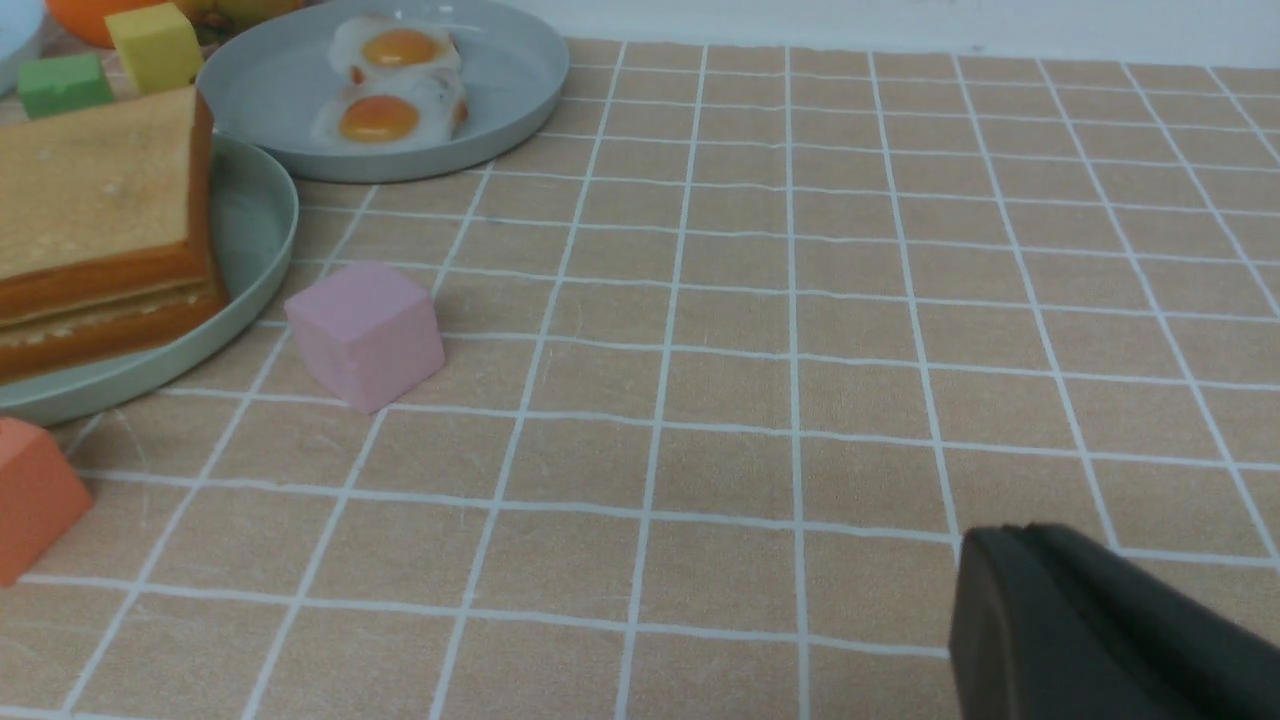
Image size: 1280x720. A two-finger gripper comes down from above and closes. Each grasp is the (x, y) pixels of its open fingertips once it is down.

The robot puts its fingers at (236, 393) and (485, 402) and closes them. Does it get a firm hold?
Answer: No

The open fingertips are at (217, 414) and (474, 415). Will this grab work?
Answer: No

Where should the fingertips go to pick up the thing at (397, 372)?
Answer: [[253, 358], [493, 357]]

